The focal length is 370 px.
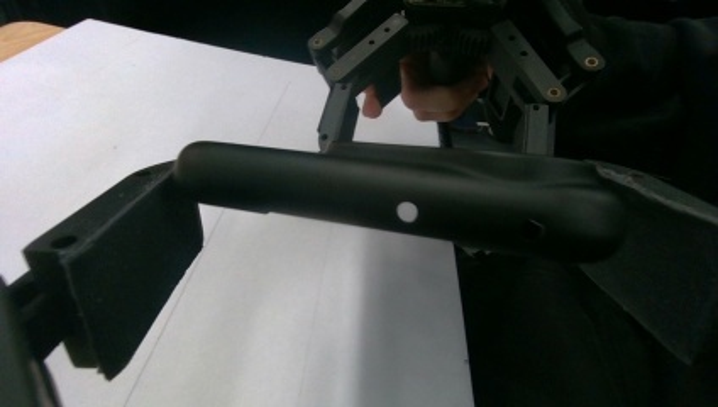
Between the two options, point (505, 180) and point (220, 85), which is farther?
point (220, 85)

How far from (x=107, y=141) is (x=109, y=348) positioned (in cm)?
35.3

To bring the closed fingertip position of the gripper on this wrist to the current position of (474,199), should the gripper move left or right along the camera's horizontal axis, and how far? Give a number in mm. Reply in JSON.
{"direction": "right", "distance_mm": 16}

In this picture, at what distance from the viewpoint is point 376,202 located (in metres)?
0.070

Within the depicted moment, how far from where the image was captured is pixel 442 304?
283 mm

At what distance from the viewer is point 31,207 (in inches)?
10.91

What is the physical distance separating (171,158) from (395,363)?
269mm

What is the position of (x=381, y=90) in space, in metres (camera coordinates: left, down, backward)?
(-0.013, -0.063, -0.206)

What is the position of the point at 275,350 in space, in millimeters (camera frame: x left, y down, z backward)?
(54, 94, -235)

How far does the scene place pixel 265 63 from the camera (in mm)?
515

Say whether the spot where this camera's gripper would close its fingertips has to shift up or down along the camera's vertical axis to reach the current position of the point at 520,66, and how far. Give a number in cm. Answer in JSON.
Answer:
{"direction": "up", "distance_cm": 5.6}

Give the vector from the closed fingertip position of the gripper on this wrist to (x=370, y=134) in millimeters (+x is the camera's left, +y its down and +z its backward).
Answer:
(-8, -76, -325)

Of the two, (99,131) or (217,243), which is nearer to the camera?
(217,243)

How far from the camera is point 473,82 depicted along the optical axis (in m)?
0.224

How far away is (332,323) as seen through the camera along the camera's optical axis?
0.255 metres

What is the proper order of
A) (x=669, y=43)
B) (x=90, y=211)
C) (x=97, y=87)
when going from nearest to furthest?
(x=90, y=211)
(x=669, y=43)
(x=97, y=87)

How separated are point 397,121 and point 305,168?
1.332 ft

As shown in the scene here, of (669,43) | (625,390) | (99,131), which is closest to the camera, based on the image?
(625,390)

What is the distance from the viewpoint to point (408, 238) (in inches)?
12.88

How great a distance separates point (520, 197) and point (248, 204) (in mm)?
54

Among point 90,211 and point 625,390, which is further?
point 625,390

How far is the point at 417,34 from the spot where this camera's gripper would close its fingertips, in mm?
114

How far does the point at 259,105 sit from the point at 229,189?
385 millimetres

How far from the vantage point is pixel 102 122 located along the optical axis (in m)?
0.363

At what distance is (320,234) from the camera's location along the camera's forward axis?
1.022 feet

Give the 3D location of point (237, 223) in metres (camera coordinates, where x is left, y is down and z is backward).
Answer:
(0.100, 0.016, -0.304)

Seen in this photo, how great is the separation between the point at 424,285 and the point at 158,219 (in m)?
0.245
